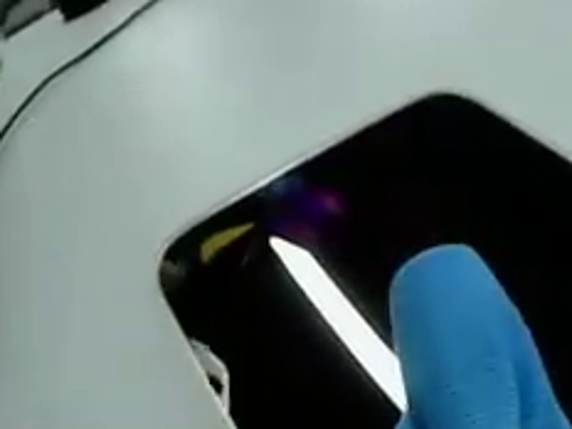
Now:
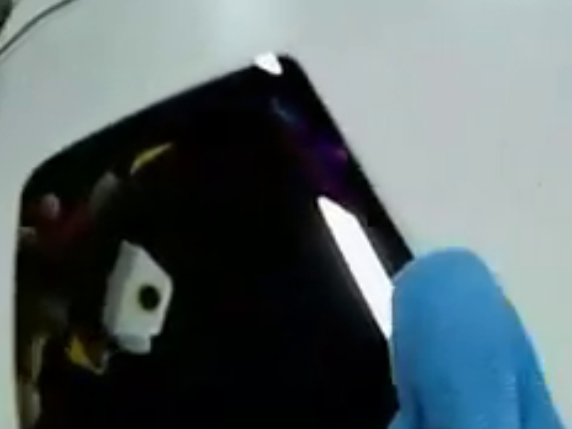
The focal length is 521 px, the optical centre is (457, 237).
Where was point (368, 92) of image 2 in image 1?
[559, 125]
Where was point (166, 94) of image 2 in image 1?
[311, 146]
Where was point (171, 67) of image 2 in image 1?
[293, 116]
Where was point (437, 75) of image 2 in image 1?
out of view
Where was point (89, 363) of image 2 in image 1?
out of view
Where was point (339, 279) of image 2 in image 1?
out of view
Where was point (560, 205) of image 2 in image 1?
out of view
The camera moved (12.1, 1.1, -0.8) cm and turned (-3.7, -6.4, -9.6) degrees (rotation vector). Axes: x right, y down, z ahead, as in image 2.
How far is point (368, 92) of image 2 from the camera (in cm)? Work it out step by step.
Same point in image 1: (559, 125)
Lens distortion: too large to triangulate
Depth by eye ≈ 22.9 cm
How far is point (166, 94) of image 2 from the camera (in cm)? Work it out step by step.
Same point in image 1: (311, 146)
Lens distortion: too large to triangulate
Depth by eye ≈ 23.5 cm
